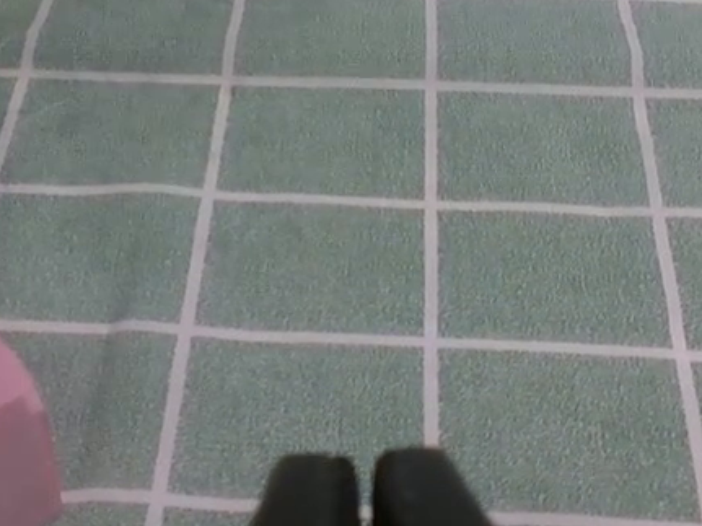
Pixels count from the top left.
> From the viewpoint of this shot, is pixel (601, 482) under 16 inches away?
Yes
> Depth of pixel (311, 272) from the viewer (inches)?
About 12.3 inches
> From where the camera sits, does pixel (219, 365) lie nearer than pixel (132, 44)?
Yes
> Say the depth of pixel (225, 210). (Unit: inches)
About 12.8 inches
> Taking 30 inches as the threshold, is pixel (297, 101) beyond it from the camera?
No
> What depth would a depth sensor at the camera report for pixel (266, 114) (inches)?
About 13.8 inches
> What's the length of the vector from pixel (219, 365) to pixel (297, 101) (inches)?
About 3.4 inches
